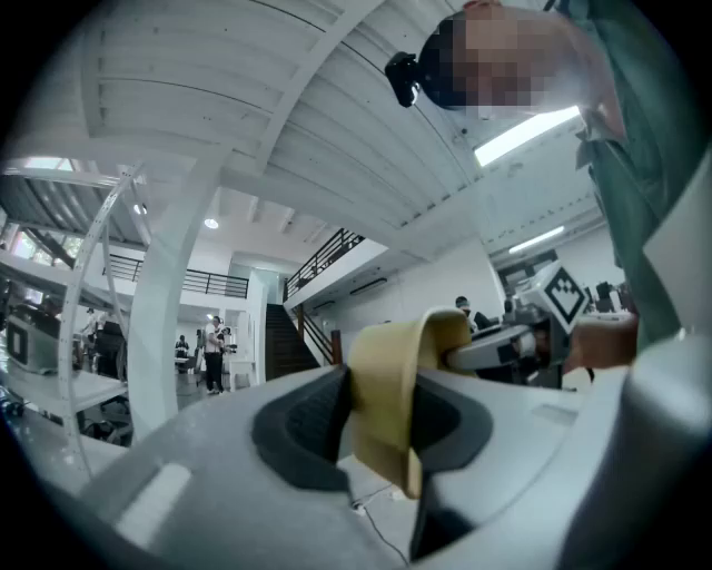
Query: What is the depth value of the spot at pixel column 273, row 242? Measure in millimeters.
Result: 6771
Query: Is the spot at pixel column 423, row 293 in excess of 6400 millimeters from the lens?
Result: no
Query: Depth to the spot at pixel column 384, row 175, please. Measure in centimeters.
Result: 169.1
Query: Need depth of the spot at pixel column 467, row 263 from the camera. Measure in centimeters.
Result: 306.0
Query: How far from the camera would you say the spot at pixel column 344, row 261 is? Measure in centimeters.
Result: 359.4
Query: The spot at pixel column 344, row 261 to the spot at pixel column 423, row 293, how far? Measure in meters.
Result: 1.879
